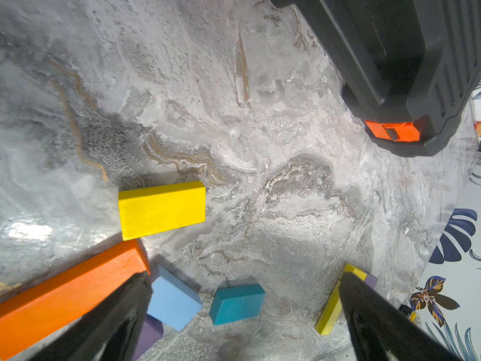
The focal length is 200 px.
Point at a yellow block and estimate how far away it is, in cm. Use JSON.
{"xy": [162, 209], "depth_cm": 14.8}
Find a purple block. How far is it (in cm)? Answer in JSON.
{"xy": [148, 334], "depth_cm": 16.8}
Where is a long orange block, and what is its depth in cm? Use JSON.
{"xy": [54, 300], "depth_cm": 12.9}
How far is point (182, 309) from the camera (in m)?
0.179
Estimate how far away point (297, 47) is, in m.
0.189
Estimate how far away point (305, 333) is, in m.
0.339
